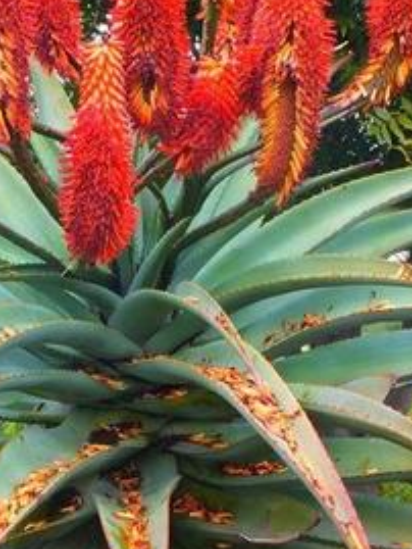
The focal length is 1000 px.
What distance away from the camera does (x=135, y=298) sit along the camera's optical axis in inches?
59.3

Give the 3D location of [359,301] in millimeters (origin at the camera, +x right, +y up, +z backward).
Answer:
(241, -41, -1613)

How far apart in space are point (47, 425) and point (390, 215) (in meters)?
0.74

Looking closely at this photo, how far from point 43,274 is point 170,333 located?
0.73 ft

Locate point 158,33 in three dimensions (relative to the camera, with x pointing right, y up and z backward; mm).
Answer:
(-58, 294, -1210)

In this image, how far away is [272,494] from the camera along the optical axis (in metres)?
1.56

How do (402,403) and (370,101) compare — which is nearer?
(370,101)

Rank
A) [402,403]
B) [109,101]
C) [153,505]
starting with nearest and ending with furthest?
[109,101], [153,505], [402,403]

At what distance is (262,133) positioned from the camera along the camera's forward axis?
1335 mm

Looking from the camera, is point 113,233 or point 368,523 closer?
point 113,233

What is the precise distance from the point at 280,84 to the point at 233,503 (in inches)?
27.1

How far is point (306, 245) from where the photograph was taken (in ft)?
5.66

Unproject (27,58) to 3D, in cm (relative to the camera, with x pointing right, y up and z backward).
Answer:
(-22, 27, -124)

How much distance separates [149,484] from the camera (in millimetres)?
1506

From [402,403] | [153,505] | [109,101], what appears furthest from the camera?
[402,403]

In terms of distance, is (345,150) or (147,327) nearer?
(147,327)

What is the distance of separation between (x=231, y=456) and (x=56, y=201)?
47cm

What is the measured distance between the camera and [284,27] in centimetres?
120

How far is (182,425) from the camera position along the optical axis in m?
1.59

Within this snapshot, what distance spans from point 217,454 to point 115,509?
20cm

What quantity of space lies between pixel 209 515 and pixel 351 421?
316 millimetres

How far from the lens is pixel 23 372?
146 cm

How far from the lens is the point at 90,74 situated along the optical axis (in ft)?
3.66
